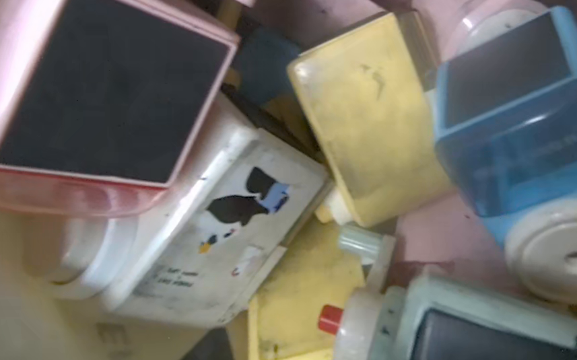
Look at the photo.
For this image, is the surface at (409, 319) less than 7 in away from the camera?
yes

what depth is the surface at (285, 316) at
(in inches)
Depth: 8.1 in.

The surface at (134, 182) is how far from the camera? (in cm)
14.8 cm or so.

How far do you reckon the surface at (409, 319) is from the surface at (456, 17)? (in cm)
Around 11.8 cm.

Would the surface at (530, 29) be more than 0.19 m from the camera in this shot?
no

